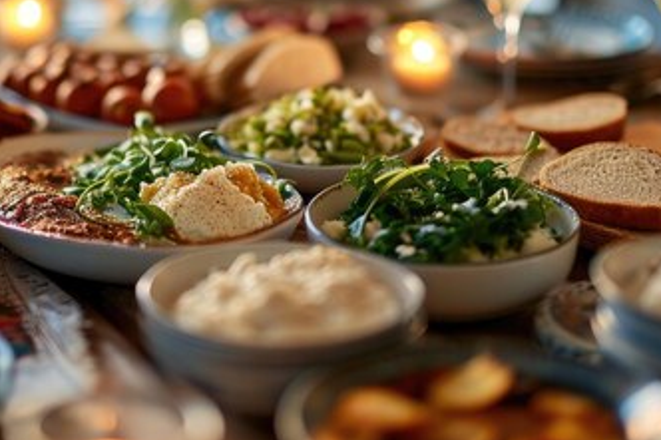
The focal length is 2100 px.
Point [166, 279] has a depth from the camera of 4.0 ft.
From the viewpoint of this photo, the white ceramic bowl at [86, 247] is 4.3 ft away.
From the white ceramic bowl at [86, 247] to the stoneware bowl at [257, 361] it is 0.7 ft.
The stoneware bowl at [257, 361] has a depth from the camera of 3.7 ft.
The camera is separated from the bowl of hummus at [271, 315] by 3.7 ft.
